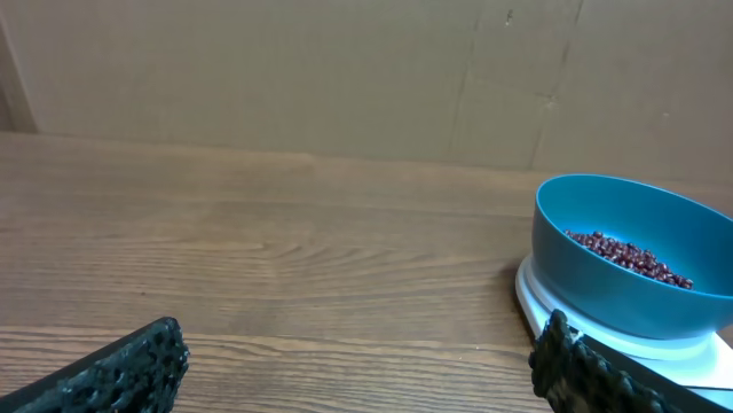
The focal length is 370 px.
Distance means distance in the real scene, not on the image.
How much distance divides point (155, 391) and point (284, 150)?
558mm

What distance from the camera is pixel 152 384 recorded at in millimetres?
83

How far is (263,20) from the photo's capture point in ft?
1.722

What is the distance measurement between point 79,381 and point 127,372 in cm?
1.2

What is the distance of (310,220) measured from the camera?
446 mm

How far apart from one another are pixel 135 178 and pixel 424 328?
43.0 centimetres

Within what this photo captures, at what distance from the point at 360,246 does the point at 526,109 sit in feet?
1.234

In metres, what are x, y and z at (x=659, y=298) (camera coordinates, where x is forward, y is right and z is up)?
(0.238, 0.188, -0.059)

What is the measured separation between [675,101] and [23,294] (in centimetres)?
86.8

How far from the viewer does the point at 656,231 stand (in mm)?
355

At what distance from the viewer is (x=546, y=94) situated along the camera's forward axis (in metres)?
0.582

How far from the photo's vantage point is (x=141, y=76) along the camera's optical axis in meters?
0.561

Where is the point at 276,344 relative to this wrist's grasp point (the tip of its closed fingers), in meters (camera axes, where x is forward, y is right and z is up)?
(0.195, -0.070, -0.073)

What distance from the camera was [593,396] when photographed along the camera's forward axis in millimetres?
76

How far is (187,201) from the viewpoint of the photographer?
1.507ft

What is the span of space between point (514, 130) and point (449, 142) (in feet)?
0.354

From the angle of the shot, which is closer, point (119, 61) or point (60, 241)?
point (60, 241)

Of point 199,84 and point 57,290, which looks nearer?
point 57,290

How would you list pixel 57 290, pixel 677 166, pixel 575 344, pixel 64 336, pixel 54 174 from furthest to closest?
1. pixel 677 166
2. pixel 54 174
3. pixel 57 290
4. pixel 64 336
5. pixel 575 344

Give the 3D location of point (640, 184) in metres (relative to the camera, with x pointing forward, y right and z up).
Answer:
(0.355, 0.263, 0.023)

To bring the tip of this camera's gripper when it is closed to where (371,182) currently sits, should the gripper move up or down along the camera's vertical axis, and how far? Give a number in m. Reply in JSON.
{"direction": "up", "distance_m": 0.069}

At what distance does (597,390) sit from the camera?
0.247 ft

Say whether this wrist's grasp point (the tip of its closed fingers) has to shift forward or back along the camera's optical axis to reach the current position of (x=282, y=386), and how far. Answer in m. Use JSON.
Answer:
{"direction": "forward", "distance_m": 0.167}

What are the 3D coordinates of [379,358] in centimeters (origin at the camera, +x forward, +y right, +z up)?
(28.8, 0.9, -11.7)

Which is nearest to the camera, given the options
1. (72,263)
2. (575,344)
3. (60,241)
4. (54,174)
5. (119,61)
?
(575,344)

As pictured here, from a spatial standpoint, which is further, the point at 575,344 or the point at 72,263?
the point at 72,263

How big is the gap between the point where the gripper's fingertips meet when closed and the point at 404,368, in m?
0.209
